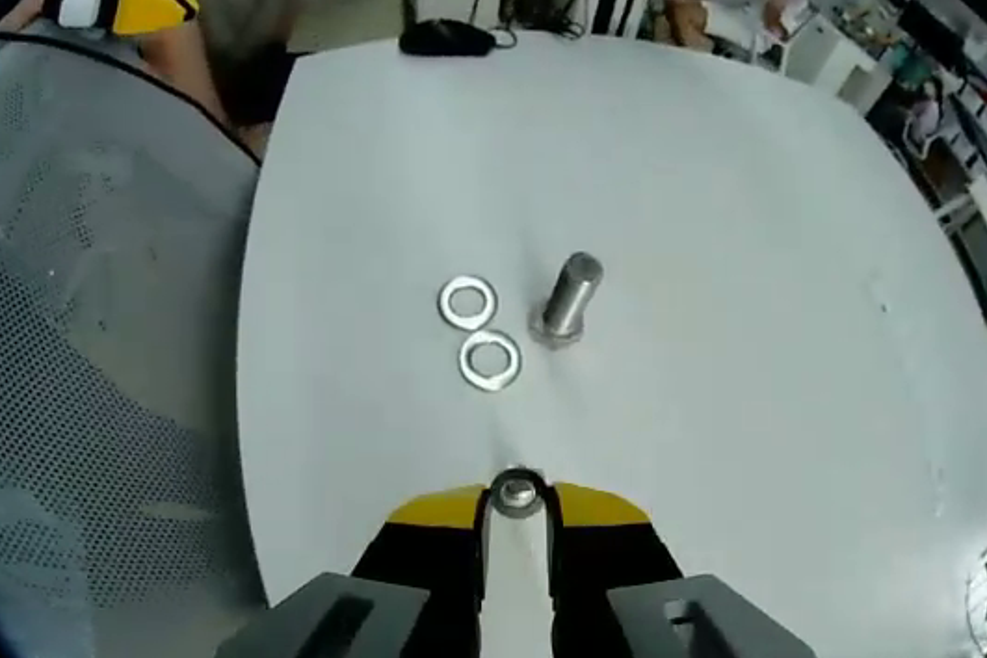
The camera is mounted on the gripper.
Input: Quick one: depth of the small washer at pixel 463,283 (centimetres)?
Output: 25cm from the camera.
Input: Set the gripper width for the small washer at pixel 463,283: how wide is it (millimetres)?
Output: I'd estimate 34mm.
